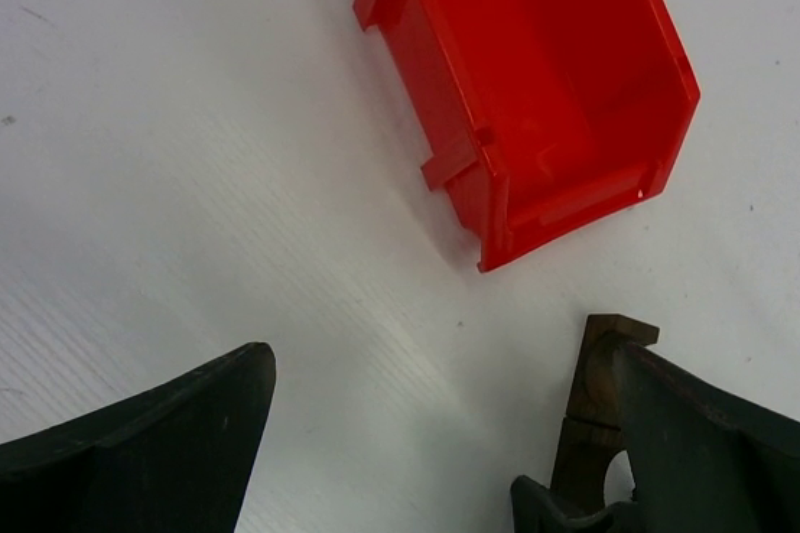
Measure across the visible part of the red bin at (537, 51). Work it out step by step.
Physical size ≈ 12.8 cm
Edge pixels: (417, 109), (664, 5)
Size in the image = √((664 - 417)² + (109 - 5)²) = 268 px
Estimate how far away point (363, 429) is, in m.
0.280
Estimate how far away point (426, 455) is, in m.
0.291
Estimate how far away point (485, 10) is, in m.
0.317
